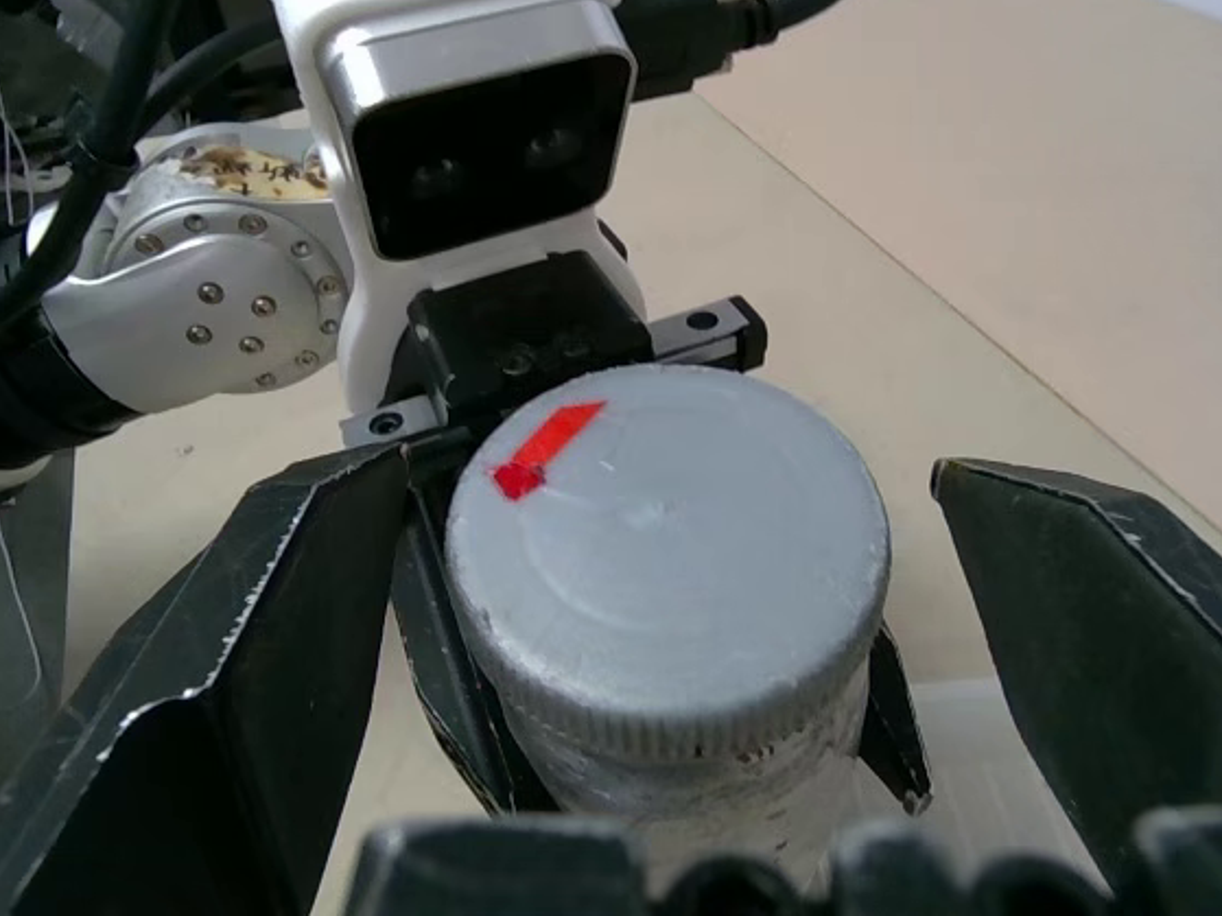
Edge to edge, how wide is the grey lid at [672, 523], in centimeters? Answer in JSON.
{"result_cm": 4.6}

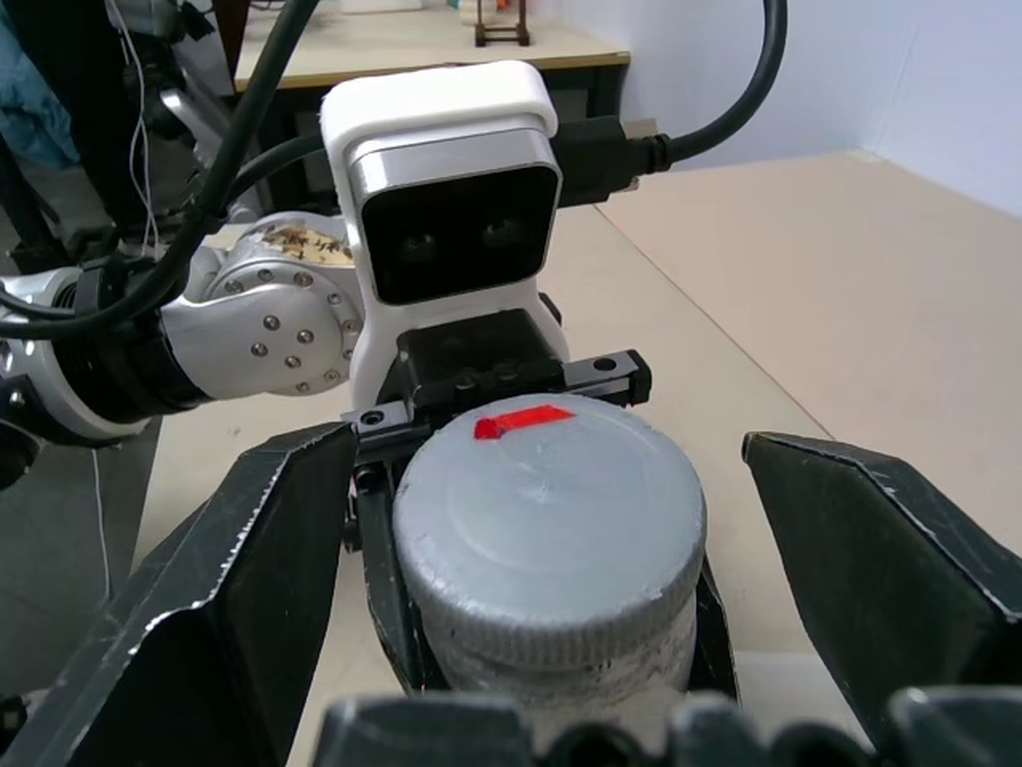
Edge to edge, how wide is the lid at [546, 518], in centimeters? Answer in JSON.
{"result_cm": 4.5}

